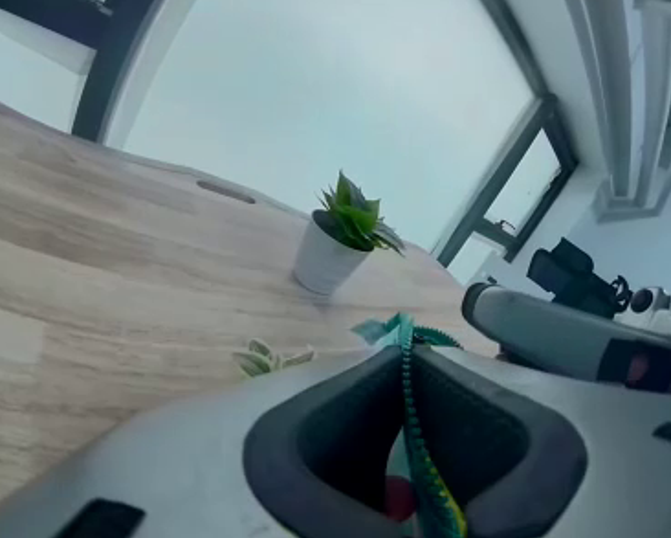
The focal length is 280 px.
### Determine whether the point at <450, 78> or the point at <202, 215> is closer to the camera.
the point at <202, 215>

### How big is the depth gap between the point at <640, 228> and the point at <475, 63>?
82.2 cm

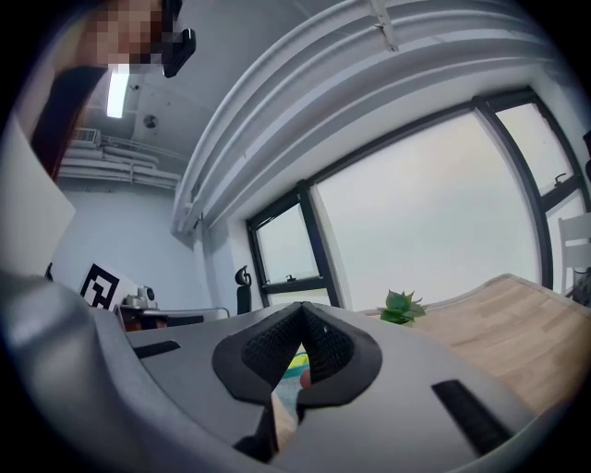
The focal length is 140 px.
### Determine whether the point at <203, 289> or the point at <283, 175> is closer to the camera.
the point at <283, 175>

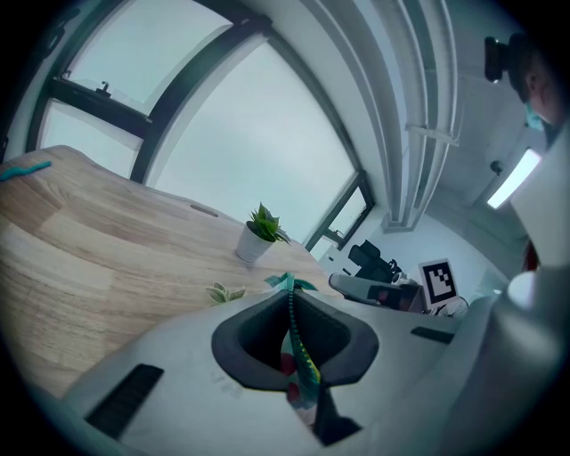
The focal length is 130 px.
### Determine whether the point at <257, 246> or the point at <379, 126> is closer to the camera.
the point at <257, 246>

